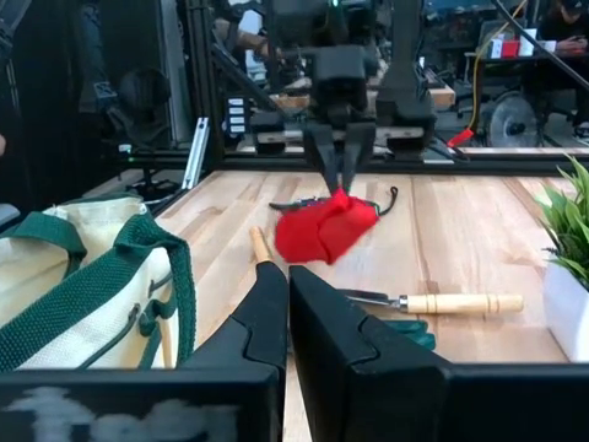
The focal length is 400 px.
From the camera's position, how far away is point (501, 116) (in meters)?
3.33

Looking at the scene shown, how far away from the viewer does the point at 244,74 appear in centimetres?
72.0

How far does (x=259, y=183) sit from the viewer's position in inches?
28.14

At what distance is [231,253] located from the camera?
19.11 inches

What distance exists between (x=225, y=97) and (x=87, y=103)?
30.4 centimetres

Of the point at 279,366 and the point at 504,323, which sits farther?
the point at 504,323

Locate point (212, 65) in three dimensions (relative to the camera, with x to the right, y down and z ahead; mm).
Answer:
(-150, -283, 716)

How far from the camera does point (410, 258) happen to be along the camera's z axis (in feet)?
1.52

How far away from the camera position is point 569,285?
0.30 m

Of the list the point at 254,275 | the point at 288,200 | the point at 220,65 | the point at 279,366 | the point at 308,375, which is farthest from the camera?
the point at 220,65

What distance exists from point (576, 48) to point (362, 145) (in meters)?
4.41

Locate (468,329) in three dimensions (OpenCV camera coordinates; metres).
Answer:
(0.146, 0.092, 0.354)

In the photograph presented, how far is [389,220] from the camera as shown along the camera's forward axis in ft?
1.83

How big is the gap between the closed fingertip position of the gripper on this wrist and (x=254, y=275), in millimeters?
336

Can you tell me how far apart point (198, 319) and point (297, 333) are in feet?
0.98

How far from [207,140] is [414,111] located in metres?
0.47

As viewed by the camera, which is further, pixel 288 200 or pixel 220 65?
pixel 220 65

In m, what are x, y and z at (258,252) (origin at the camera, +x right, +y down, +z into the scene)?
(-0.045, 0.037, 0.481)

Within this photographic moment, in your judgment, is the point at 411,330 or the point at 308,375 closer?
the point at 308,375

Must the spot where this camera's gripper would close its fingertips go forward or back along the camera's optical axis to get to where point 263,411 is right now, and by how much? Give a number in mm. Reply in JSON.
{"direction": "back", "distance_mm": 73}

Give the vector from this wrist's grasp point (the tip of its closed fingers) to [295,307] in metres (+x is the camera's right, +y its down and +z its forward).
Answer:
(0.001, 0.001, -0.020)

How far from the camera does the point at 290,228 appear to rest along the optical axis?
0.37 meters

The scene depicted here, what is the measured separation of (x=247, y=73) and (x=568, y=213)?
0.63 m

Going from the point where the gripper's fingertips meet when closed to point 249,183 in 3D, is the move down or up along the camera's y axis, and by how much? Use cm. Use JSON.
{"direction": "up", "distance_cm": 8.5}

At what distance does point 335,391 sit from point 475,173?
71.4cm

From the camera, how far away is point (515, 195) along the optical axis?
62.2 centimetres

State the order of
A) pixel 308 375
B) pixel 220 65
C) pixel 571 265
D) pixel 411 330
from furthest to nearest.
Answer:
pixel 220 65
pixel 411 330
pixel 571 265
pixel 308 375
